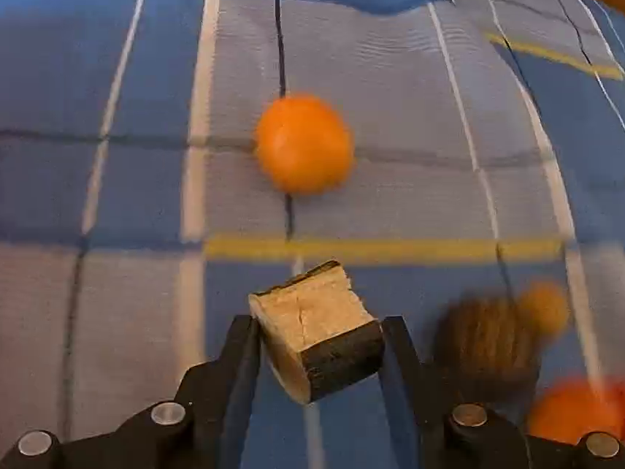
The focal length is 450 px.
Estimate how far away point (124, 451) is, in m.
0.063
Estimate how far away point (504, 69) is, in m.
0.227
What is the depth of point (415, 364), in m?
0.091
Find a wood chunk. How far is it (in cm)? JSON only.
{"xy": [317, 339], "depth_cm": 10.1}
